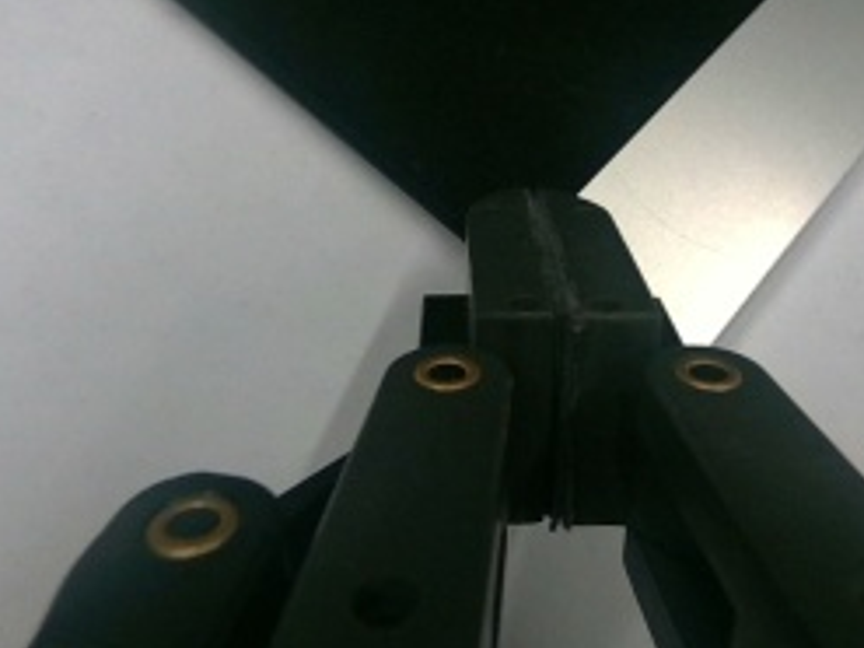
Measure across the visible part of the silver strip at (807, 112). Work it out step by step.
Actual size: about 3.0 cm
Edges: (727, 43), (860, 157)
Size in pixels = sqrt((860 - 727)^2 + (157 - 43)^2) = 175 px
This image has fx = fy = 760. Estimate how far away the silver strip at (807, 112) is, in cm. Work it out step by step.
Distance from the camera = focal length * actual size / size in pixels = 760 * 3.0 / 175 = 13.0 cm
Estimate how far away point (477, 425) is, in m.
0.07
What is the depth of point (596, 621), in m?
0.10
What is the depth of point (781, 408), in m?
0.07
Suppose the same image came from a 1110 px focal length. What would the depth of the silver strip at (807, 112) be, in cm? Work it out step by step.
Distance from the camera = focal length * actual size / size in pixels = 1110 * 3.0 / 175 = 19.0 cm
